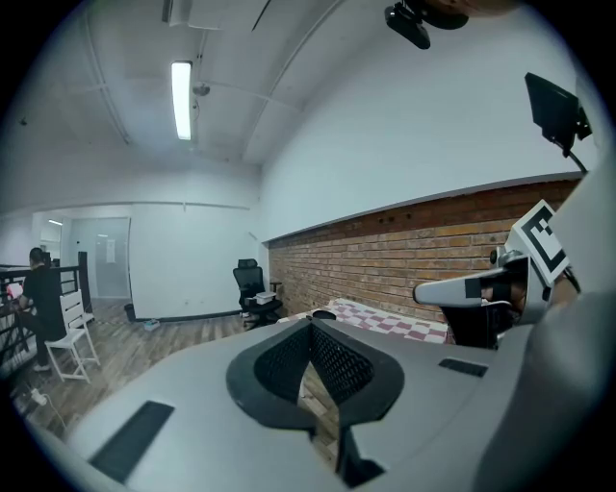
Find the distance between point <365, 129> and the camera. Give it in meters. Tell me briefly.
Roughly 0.82 m from the viewpoint.
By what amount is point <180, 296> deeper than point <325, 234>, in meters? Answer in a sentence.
It's 0.58 m farther away.
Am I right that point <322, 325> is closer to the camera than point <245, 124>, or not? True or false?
true
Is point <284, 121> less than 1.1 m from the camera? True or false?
false
